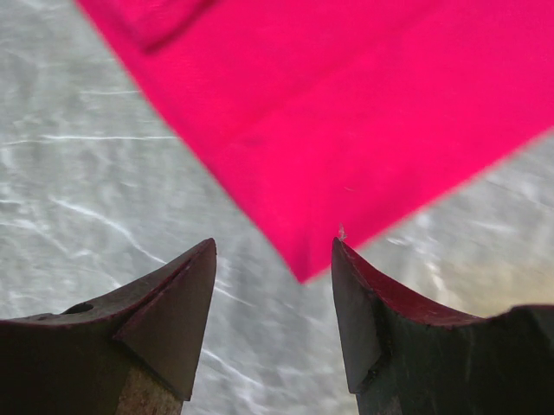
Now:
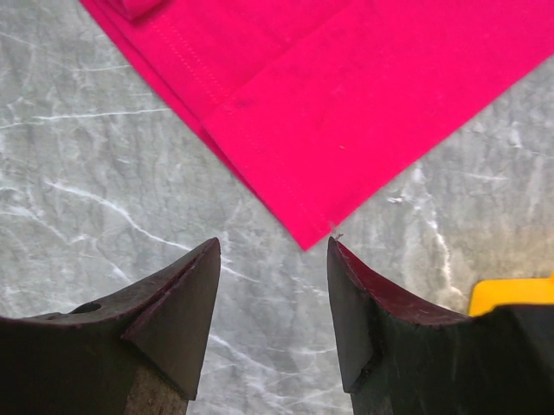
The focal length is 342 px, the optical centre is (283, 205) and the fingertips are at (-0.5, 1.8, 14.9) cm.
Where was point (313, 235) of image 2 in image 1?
[311, 268]
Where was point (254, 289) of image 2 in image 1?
[248, 312]
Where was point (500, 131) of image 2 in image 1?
[514, 183]
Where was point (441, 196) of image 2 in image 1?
[443, 241]
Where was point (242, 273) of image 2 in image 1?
[238, 297]
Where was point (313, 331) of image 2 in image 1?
[303, 354]
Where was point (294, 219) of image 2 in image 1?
[293, 252]
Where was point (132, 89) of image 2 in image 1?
[141, 115]
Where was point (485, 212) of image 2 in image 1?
[485, 259]
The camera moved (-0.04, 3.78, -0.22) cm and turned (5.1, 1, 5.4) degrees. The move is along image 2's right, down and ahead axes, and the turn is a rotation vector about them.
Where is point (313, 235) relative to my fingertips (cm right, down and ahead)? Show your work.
In image 1: (311, 268)
Lens distortion: small
With the camera's turn undone = (311, 268) rotated by (-5.1, -1, -5.4) degrees = (313, 297)
Shift in y = 297 − 235 = 62 px
Pixels from centre = 297 − 205 = 92 px
Depth = (focal length × move down − pixels from centre × move ahead) / shift = (342 × 3.78 − 92 × (-0.22)) / 62 = (1292.76 − (-20.24)) / 62 = 1313 / 62 = 21.2 cm
Right of the camera = (x − centre x) × depth / focal length = (313 − 283) × 21.2 / 342 = 1.9 cm
Down from the camera = (y − centre y) × depth / focal length = (235 − 205) × 21.2 / 342 = 1.9 cm
From the fingertips = (right, down, depth) − fingertips = (1.9, 1.9, 21.2) − (-0.5, 1.8, 14.9) = (2.4, 0.1, 6.3) cm
Between the fingers? no
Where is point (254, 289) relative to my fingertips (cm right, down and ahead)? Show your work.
In image 1: (248, 312)
Lens distortion: small
With the camera's turn undone = (248, 312) rotated by (-5.1, -1, -5.4) degrees = (253, 350)
Shift in y = 350 − 289 = 61 px
Pixels from centre = 350 − 205 = 145 px
Depth = (focal length × move down − pixels from centre × move ahead) / shift = (342 × 3.78 − 145 × (-0.22)) / 61 = (1292.76 − (-31.9)) / 61 = 1324.66 / 61 = 21.7 cm
Right of the camera = (x − centre x) × depth / focal length = (254 − 283) × 21.7 / 342 = -1.8 cm
Down from the camera = (y − centre y) × depth / focal length = (289 − 205) × 21.7 / 342 = 5.3 cm
From the fingertips = (right, down, depth) − fingertips = (-1.8, 5.3, 21.7) − (-0.5, 1.8, 14.9) = (-1.3, 3.5, 6.8) cm
Between the fingers? no
